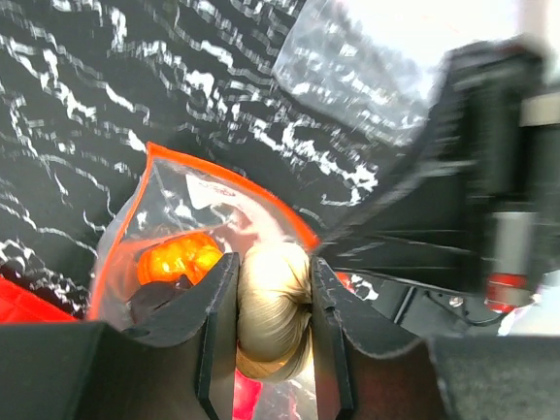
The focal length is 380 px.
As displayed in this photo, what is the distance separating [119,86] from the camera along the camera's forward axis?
1.617 ft

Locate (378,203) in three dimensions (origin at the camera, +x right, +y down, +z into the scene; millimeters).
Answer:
(45, -3, 172)

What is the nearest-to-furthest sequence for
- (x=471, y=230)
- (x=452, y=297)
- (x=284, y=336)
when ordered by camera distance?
(x=284, y=336) < (x=471, y=230) < (x=452, y=297)

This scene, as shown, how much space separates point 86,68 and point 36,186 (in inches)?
6.72

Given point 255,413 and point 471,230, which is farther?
point 255,413

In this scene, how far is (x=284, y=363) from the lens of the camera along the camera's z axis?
0.413 ft

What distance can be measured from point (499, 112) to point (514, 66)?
0.048 ft

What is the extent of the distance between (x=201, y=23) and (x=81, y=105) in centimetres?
20.6

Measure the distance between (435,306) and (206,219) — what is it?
30.6 centimetres

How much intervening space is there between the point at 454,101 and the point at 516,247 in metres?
0.060

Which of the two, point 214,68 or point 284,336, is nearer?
point 284,336

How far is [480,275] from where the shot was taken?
0.524 ft

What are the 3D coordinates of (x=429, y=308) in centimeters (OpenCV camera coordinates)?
(18.8, 12.4, 47.0)

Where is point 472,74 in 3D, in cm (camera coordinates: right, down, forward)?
(6.6, -4.6, 12.9)

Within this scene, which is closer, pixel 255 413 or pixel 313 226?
pixel 255 413

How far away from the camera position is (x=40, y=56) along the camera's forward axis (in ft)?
1.595

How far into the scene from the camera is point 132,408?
0.150 feet

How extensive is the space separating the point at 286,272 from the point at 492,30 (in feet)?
1.845

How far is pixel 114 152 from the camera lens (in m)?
0.464

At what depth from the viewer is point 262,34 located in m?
0.560

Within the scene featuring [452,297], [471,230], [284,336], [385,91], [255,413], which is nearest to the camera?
[284,336]

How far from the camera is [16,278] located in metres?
0.400

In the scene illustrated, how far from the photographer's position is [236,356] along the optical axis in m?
0.125
